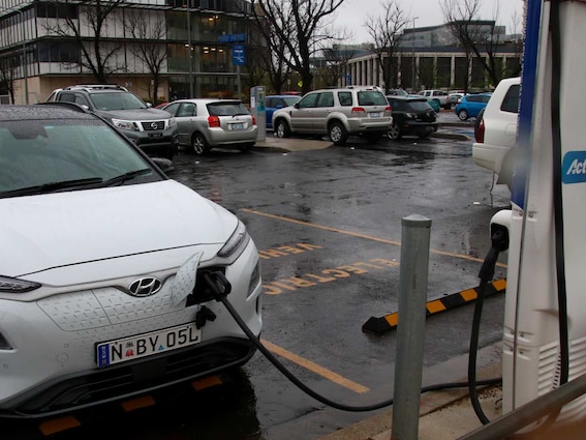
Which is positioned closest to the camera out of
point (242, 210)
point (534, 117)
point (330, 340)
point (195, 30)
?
point (534, 117)

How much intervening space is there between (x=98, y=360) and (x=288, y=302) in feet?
9.48

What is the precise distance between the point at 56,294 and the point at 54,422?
3.43 feet

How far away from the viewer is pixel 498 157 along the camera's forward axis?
32.6ft

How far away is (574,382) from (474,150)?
8.42m

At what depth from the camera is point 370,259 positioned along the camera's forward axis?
7.39m

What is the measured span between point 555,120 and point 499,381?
5.93 ft

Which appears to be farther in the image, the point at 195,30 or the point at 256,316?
the point at 195,30

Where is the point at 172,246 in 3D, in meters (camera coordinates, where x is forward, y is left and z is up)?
(3.47, 0.65, -0.14)

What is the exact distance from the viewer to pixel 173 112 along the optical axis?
20.7 meters

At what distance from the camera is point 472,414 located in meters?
3.65

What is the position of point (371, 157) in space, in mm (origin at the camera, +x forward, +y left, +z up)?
(18274, -2142, 1699)

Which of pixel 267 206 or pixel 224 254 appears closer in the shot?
pixel 224 254

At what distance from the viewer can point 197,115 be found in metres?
19.5

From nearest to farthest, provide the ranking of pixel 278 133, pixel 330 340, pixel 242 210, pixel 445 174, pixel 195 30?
pixel 330 340
pixel 242 210
pixel 445 174
pixel 278 133
pixel 195 30

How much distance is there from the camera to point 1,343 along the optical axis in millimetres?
3011

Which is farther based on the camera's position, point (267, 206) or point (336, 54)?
point (336, 54)

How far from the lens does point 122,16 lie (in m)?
61.5

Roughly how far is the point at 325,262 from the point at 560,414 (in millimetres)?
4089

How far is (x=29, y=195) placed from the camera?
4.09 m

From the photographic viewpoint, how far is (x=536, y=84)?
2851mm

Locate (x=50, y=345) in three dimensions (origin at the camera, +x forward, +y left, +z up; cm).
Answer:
(301, 114, -59)

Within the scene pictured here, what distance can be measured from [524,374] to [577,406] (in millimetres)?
461
